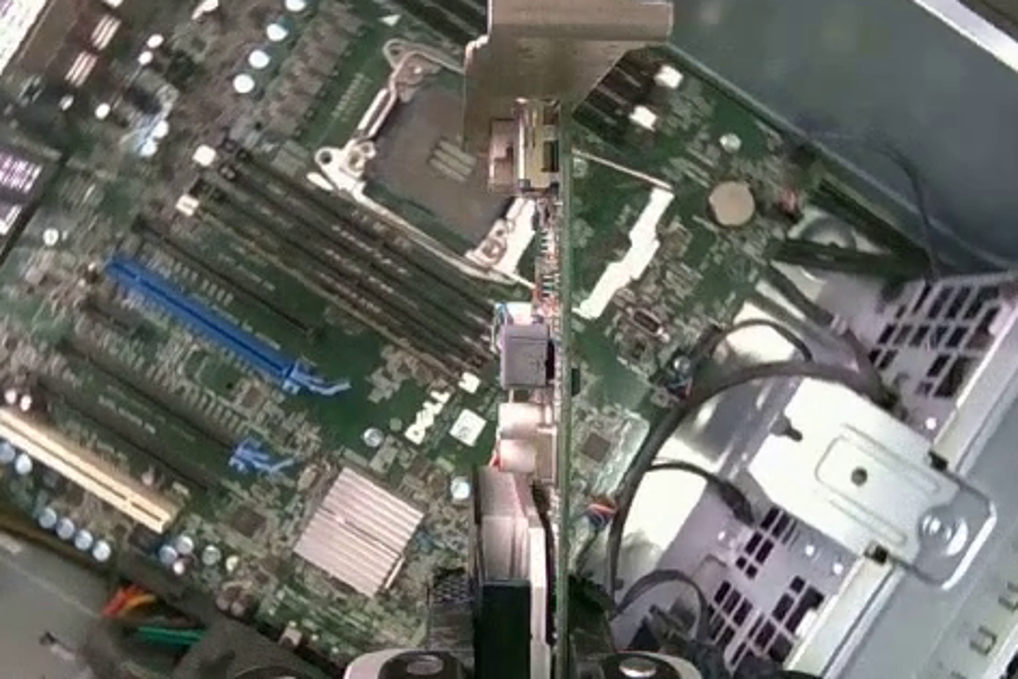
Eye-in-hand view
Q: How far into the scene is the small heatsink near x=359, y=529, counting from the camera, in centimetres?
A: It's about 36.8cm away.
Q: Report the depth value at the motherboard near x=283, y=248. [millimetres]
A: The motherboard near x=283, y=248 sits about 370mm away.
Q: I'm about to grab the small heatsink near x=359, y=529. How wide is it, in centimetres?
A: Around 4.3cm across.
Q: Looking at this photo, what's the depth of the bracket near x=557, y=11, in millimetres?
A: About 108mm.
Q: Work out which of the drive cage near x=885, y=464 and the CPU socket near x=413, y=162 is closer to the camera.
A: The drive cage, I think.
